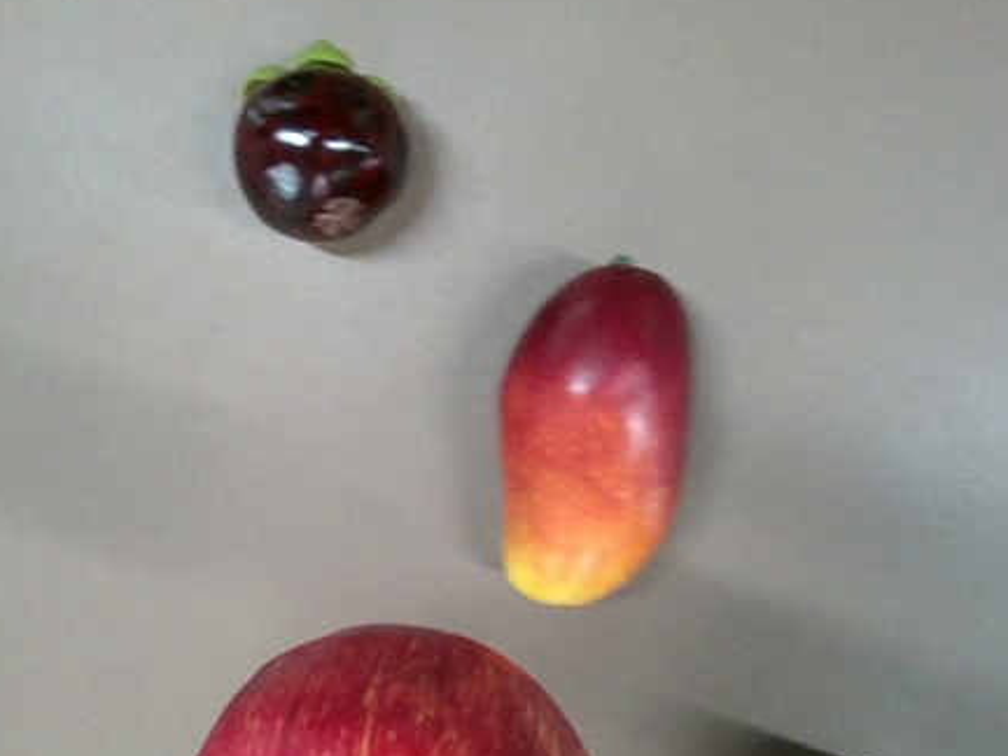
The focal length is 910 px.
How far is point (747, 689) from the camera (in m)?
0.361
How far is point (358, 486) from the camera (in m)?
0.365
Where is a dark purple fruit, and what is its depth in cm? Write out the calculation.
Pixel: (323, 138)
Edges: (279, 68), (360, 230)
Apparent span = √((360 − 279)² + (230 − 68)²) = 181 px
True span ≈ 5.9 cm
Depth = focal length × true span ÷ apparent span = 910 × 5.9 ÷ 181 = 29.7 cm
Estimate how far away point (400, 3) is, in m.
0.331
